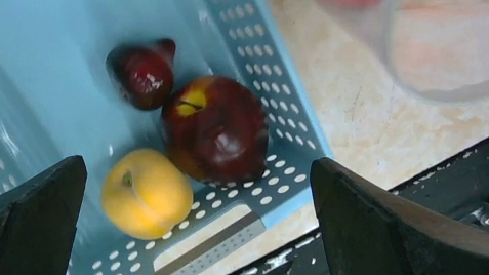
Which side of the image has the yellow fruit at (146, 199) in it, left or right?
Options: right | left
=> left
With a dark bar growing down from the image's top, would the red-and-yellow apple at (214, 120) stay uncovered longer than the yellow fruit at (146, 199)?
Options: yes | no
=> no
